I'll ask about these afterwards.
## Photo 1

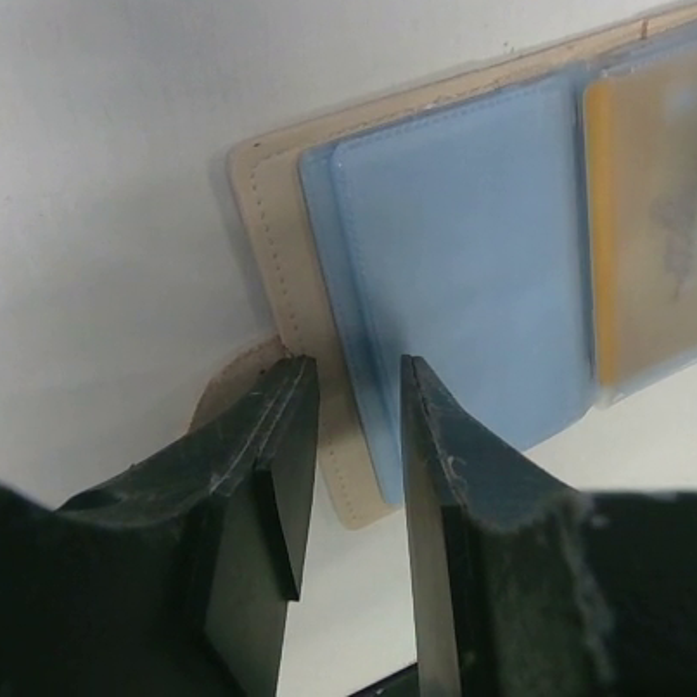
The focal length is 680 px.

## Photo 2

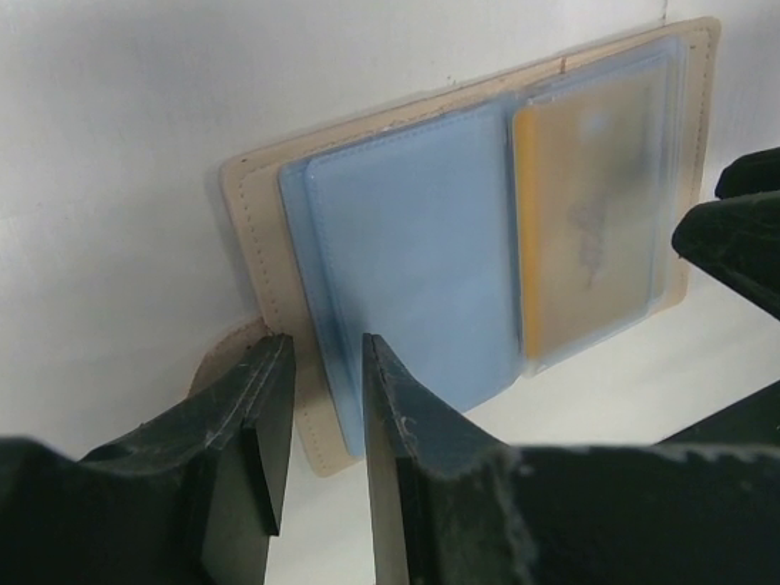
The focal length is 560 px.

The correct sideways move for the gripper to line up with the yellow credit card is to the right.
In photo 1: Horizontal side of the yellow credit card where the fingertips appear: left
